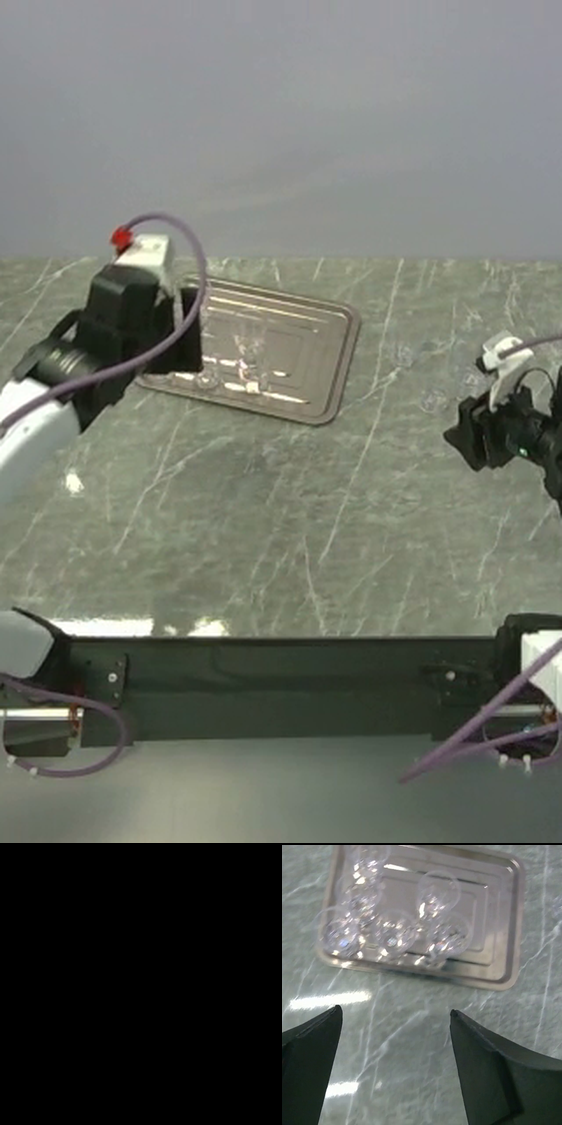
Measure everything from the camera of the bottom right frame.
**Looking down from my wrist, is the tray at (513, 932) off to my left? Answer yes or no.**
No

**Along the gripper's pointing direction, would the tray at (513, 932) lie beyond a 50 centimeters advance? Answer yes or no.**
No

